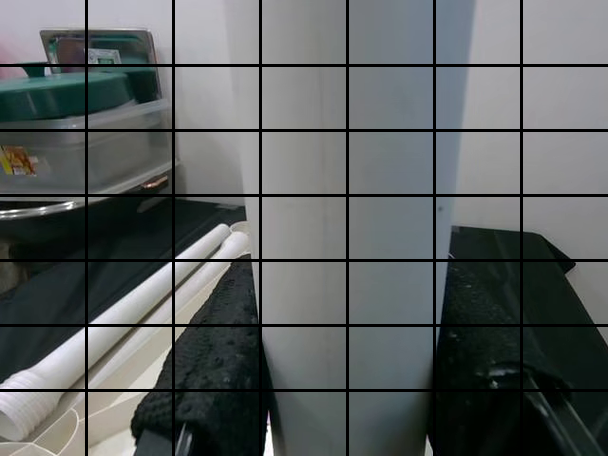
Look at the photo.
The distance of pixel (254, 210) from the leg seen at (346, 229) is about 15 mm.
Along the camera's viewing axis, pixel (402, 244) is 54 mm out.
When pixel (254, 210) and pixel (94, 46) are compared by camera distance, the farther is pixel (94, 46).
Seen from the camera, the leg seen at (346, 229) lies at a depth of 53 mm.
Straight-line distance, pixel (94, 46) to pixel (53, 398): 658 mm.
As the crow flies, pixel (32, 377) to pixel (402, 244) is 399 mm.
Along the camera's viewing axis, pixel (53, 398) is 339 mm out.
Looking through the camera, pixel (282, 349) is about 62 mm away.
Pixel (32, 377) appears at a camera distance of 336 mm.
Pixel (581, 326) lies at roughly 487 mm from the camera.
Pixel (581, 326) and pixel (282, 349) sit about 563 mm from each other.
